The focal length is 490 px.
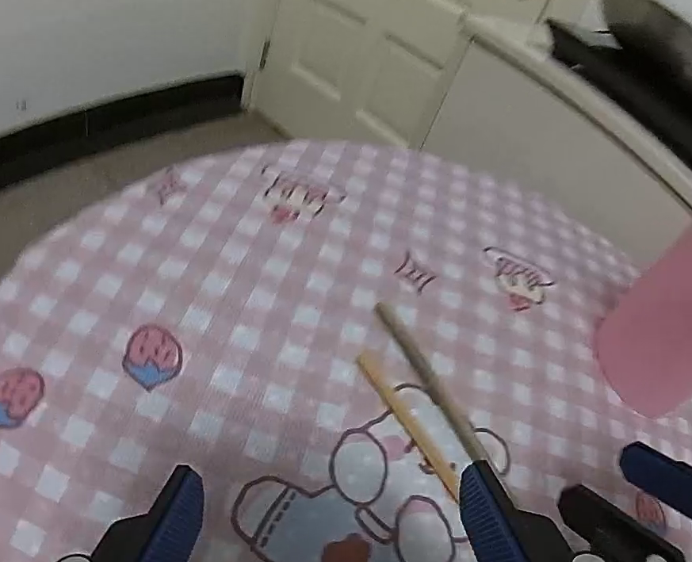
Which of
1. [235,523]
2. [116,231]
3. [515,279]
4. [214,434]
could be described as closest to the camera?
[235,523]

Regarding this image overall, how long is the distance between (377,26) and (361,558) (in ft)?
4.322

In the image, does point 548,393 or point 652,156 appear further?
point 652,156

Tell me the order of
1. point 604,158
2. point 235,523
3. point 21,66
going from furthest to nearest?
1. point 21,66
2. point 604,158
3. point 235,523

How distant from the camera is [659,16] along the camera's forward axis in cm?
44.0

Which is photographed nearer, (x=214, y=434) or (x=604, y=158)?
(x=214, y=434)

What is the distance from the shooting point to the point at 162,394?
190 mm

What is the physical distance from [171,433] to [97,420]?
32 mm

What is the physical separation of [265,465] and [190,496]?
8.4cm

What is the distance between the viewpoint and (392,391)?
8.82 inches

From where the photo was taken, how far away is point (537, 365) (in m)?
0.263

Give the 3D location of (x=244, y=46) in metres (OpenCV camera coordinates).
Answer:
(-0.349, -0.845, 1.583)

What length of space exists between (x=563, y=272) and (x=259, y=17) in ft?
5.005

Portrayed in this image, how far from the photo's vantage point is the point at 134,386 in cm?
18.9

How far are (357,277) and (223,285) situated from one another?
0.072m

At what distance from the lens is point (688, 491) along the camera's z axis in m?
0.141

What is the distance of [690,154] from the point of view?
0.443m

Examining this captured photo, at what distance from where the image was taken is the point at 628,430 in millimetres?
251

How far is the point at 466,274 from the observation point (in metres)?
0.296

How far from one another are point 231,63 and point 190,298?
1632mm

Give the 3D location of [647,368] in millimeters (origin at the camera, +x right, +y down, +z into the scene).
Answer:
(181, 47, 251)

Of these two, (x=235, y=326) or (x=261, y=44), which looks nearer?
(x=235, y=326)

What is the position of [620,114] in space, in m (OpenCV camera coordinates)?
(0.305, -0.196, 0.467)
